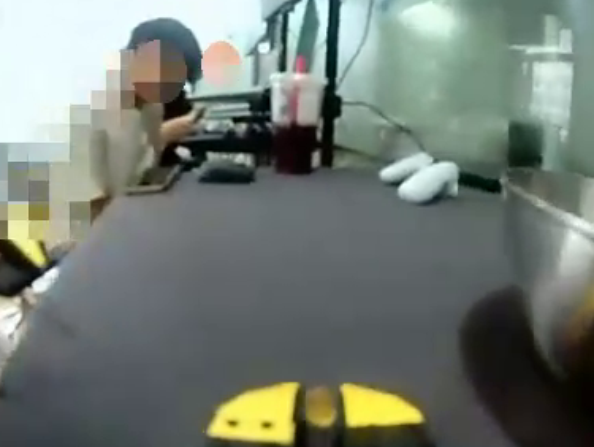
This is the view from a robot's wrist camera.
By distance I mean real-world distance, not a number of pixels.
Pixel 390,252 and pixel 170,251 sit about 187 mm from each other.
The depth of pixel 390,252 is 275 mm.
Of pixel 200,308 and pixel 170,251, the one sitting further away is pixel 170,251.
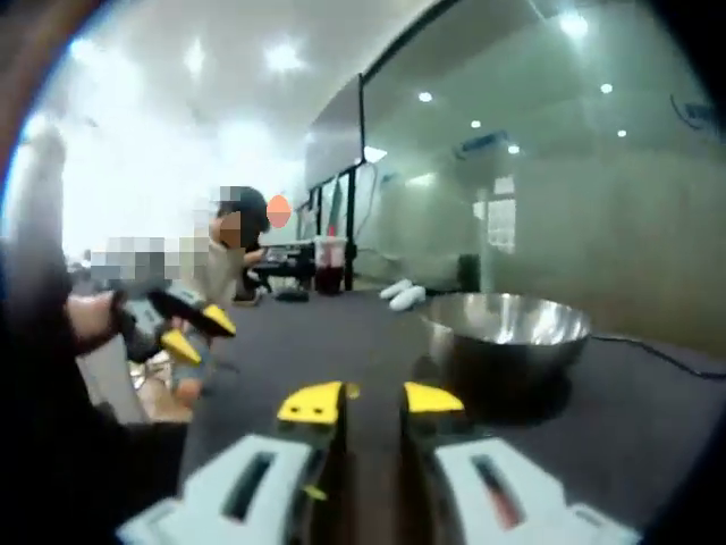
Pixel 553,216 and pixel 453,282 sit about 458 mm from each other.
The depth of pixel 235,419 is 159 mm.
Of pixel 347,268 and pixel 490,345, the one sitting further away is pixel 347,268.
